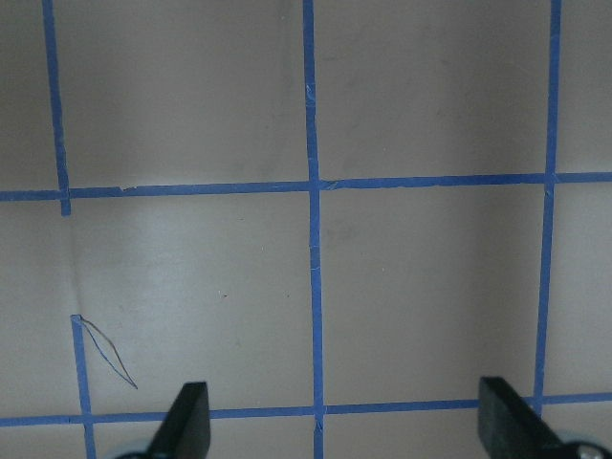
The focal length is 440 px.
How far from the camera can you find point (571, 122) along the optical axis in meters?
0.444

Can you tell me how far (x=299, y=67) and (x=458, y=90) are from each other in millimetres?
158

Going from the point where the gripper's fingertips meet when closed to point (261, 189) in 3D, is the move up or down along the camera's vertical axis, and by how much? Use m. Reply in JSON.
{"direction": "up", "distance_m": 0.097}

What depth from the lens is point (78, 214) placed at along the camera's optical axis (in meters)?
0.439

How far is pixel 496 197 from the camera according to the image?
1.484 feet

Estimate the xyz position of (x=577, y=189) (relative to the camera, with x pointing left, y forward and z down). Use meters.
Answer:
(-0.273, 0.454, -0.038)

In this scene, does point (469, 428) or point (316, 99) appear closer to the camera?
point (316, 99)

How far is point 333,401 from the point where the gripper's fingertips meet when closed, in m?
0.345

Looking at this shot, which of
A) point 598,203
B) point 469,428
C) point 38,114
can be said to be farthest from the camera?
point 469,428

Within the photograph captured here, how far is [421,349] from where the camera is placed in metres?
0.474

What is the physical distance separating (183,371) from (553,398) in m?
0.406

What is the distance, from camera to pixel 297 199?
446 mm

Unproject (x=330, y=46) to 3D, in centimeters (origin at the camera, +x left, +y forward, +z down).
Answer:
(-1.8, 42.5, -17.3)

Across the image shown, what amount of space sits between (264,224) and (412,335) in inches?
7.74

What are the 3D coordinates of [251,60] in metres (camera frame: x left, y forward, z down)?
(0.058, 0.424, -0.159)

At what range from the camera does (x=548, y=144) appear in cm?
44.6

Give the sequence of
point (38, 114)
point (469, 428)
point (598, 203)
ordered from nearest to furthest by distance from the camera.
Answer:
point (38, 114)
point (598, 203)
point (469, 428)

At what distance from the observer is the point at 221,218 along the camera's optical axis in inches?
17.53

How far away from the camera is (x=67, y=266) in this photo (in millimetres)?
446

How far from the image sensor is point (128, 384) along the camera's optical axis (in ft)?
1.534

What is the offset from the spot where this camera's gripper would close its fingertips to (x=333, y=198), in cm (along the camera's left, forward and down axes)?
(-1.1, 28.7, -8.8)

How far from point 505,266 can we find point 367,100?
0.734ft

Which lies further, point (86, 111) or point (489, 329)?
point (489, 329)

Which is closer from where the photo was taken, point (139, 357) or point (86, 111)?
point (86, 111)

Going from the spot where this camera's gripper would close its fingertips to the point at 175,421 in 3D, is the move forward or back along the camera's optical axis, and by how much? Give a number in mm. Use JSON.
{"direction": "back", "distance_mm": 41}

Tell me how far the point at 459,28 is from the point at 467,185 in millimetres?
152

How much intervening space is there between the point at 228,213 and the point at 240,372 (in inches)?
6.71
